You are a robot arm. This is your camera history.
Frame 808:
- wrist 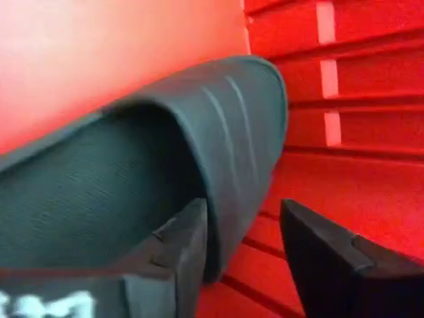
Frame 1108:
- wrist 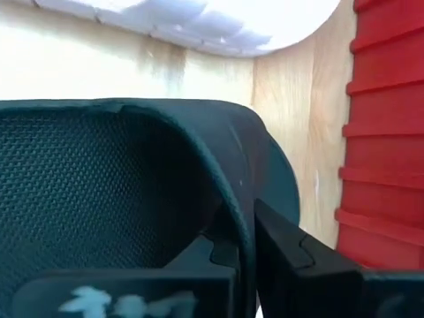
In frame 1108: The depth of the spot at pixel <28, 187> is 10.4 cm.
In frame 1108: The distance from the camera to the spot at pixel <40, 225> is 10.8 cm.
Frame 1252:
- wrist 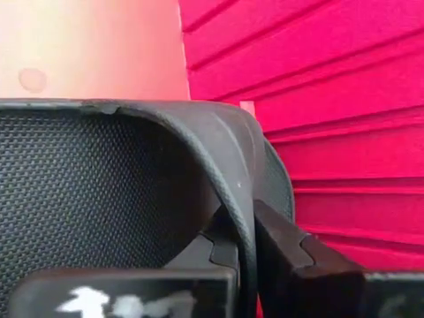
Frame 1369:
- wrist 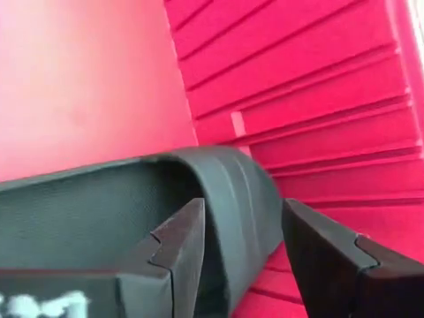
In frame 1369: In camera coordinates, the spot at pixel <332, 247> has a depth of 6.8 cm.
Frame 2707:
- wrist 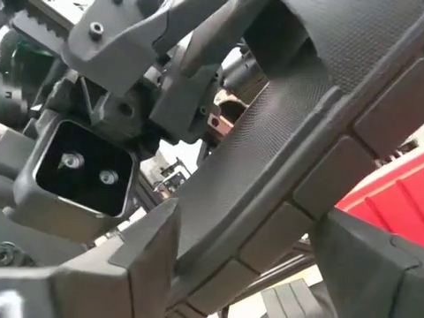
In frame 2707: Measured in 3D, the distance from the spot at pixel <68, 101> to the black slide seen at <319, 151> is 11.9 cm.
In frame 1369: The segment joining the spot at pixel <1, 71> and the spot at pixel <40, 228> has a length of 9.1 cm.
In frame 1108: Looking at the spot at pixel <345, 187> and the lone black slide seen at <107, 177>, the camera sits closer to the lone black slide seen at <107, 177>.
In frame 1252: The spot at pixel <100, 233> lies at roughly 11.4 cm from the camera.
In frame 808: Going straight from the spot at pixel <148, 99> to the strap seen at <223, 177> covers 4.2 cm.
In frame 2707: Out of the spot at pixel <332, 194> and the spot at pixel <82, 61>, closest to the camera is the spot at pixel <332, 194>.
